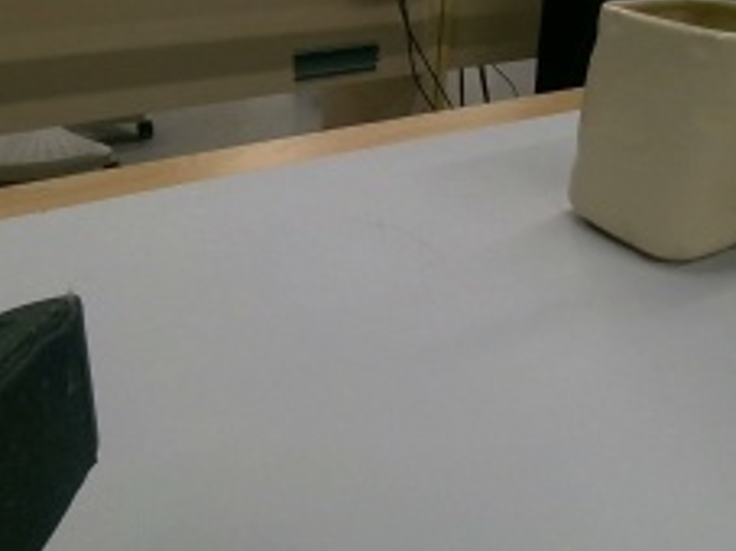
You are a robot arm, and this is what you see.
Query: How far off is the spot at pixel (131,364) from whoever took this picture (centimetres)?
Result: about 26.5 cm
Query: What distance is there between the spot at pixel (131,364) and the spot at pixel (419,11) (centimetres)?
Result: about 150.4 cm
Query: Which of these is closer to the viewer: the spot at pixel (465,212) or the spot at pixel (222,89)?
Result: the spot at pixel (465,212)
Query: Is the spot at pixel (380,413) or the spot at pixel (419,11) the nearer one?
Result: the spot at pixel (380,413)
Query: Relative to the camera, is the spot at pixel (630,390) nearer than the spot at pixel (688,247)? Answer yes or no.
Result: yes
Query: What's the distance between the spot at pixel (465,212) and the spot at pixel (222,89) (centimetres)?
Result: about 121.9 cm
